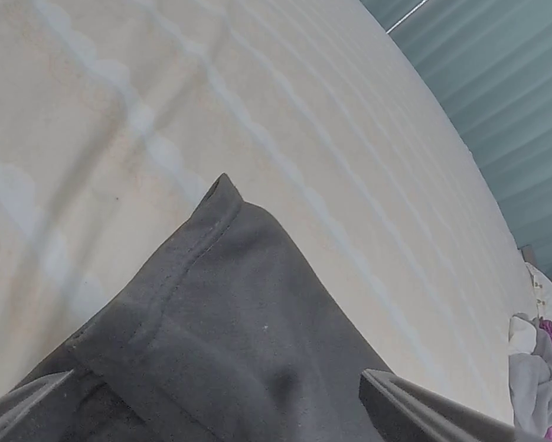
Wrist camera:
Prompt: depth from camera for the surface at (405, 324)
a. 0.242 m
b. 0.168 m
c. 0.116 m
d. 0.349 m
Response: a

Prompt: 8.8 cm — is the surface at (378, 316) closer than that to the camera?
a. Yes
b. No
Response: b

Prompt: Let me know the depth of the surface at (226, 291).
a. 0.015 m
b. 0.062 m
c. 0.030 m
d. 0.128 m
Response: d

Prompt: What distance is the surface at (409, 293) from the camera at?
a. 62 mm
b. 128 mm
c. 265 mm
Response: c

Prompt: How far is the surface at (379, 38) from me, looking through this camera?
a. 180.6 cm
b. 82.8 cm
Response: b

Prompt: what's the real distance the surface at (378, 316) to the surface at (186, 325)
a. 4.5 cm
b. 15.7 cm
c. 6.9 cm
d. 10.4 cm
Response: b

